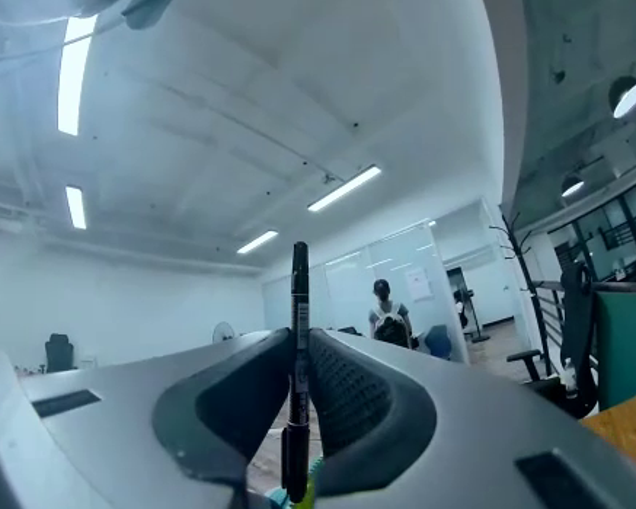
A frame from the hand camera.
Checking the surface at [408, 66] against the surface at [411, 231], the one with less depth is the surface at [408, 66].
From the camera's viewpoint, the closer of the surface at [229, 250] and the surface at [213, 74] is the surface at [213, 74].
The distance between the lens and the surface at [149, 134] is 2.41 m.
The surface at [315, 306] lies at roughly 4.91 m from the camera.
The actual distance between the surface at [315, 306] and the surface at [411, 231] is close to 2.58 m.
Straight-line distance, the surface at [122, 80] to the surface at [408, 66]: 3.68 m.
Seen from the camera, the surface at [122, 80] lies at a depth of 1.57 m.
